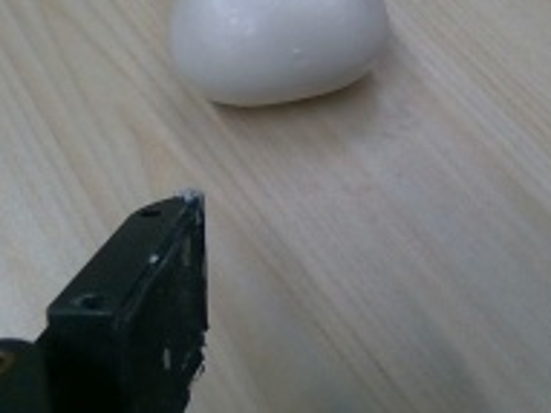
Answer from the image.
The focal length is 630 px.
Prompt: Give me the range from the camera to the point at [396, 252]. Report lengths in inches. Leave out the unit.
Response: 5.6

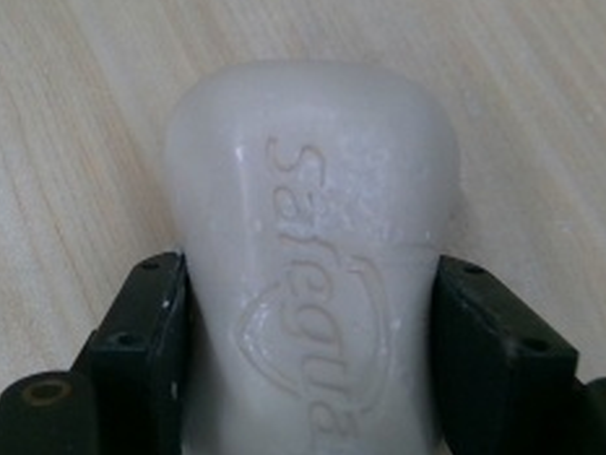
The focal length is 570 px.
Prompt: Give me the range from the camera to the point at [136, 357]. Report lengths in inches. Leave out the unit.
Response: 2.5

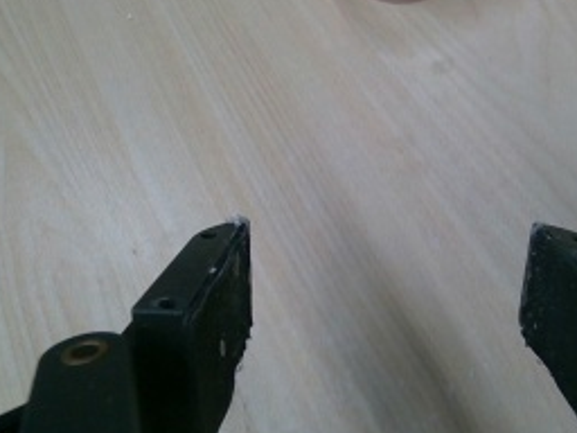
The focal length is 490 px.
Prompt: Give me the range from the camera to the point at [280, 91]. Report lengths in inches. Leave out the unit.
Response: 6.8

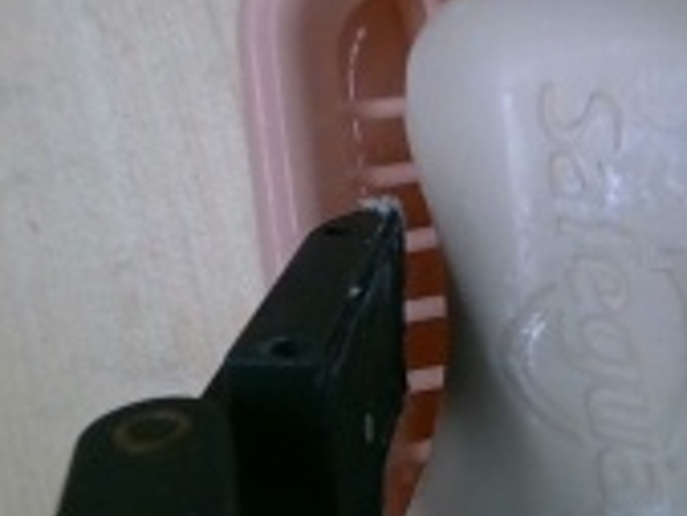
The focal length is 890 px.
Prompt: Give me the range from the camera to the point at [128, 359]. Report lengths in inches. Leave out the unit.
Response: 6.1

